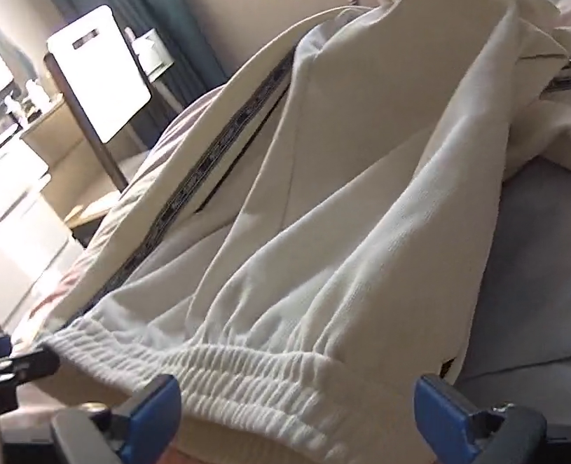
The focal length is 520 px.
The distance between the camera and the surface at column 553, row 366 comes out to 0.21 m.
The distance between the camera and the surface at column 208, row 146 comes out to 0.40 m.
The distance between the camera and the surface at column 146, row 111 comes out to 1.69 m.
